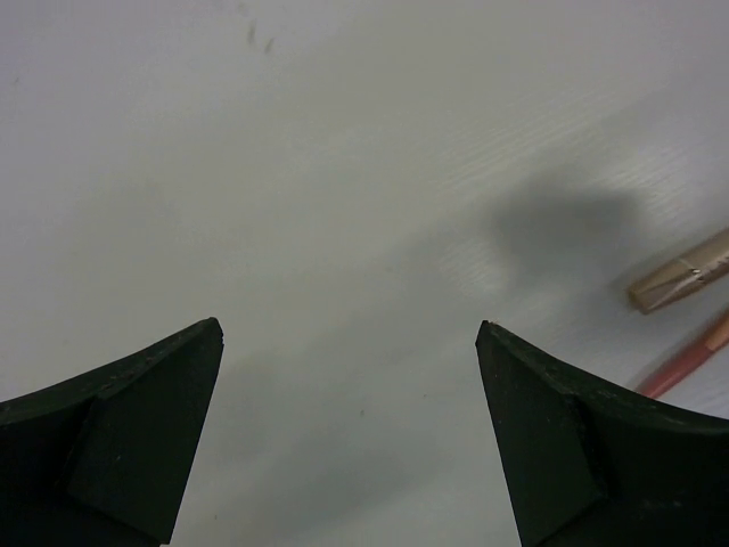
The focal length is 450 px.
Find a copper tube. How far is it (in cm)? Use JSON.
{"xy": [684, 271], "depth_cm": 25.2}
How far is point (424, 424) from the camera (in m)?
0.279
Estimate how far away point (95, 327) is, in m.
0.317
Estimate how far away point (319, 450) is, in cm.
28.7
